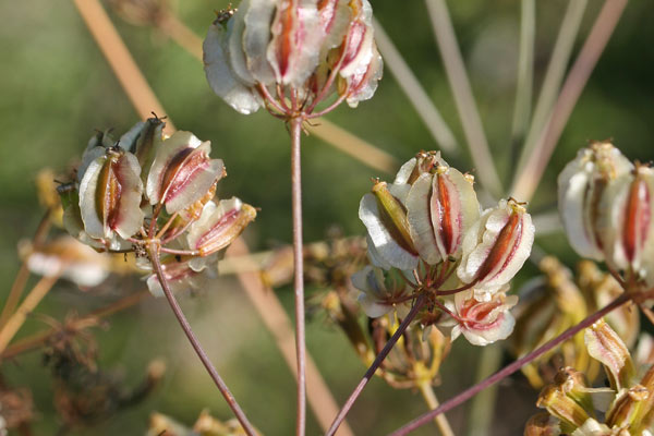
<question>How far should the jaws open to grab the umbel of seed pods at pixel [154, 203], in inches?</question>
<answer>0.5</answer>
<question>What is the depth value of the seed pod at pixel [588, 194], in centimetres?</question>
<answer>9.4</answer>
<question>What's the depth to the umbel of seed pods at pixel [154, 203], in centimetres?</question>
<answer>10.2</answer>
